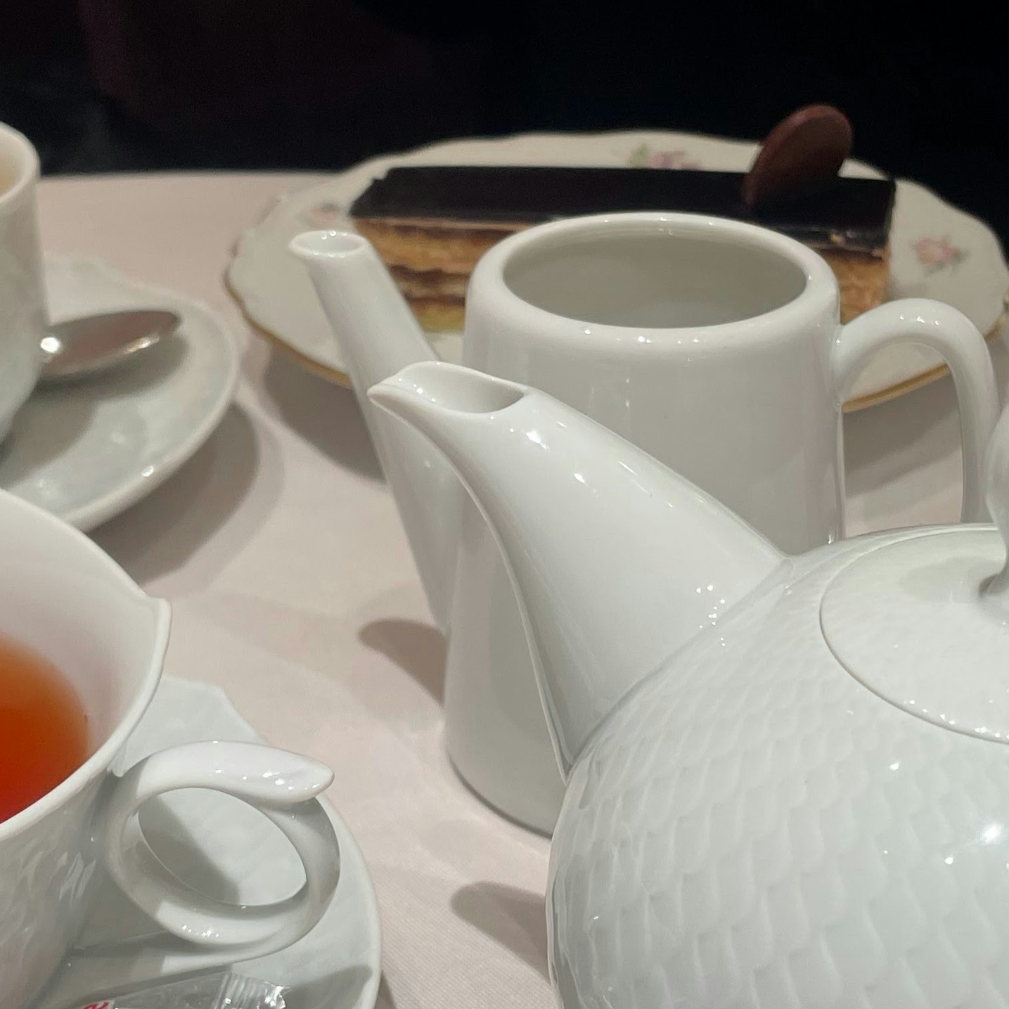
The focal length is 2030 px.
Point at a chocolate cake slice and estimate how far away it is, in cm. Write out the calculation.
Position in the image: (522, 198)
Endpoints: (349, 220), (889, 220)
Span in the image = 889 − 349 = 540 px
Actual span ≈ 10.8 cm
Distance from the camera = focal length × actual span / span in the image = 2030 × 10.8 / 540 = 40.6 cm
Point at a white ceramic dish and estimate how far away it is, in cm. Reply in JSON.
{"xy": [43, 452], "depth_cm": 38.7}
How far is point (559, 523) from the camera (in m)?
0.230
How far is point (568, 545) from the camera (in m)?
0.230
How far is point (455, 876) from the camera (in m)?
0.293
